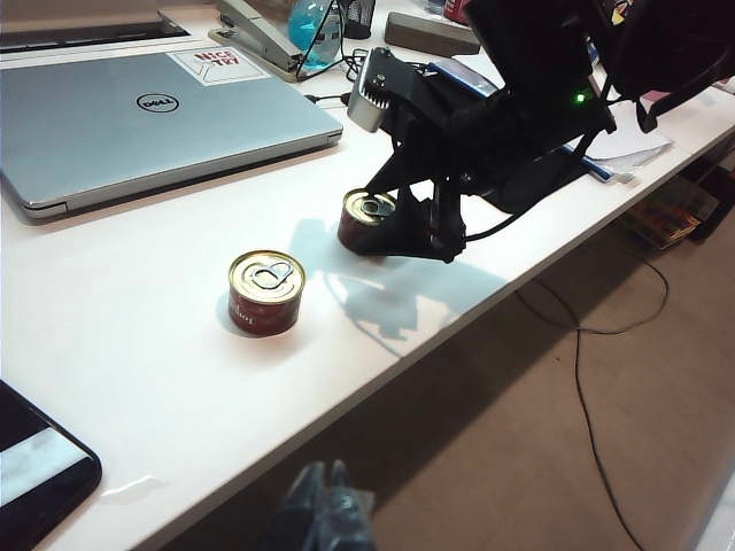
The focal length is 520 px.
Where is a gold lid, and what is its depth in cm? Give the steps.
Position in the image: (267, 276)
Edge pixels: (229, 277), (304, 277)
Apparent size = 304 - 229 = 75 px
Actual size ≈ 5.3 cm
Depth = focal length × actual size / apparent size = 520 × 5.3 / 75 = 36.7 cm
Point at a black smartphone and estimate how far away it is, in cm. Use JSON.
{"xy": [49, 471], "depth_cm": 27.5}
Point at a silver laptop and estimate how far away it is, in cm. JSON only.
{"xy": [100, 131], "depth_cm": 48.0}
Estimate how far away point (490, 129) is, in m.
0.352
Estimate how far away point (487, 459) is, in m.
1.272
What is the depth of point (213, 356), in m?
0.358
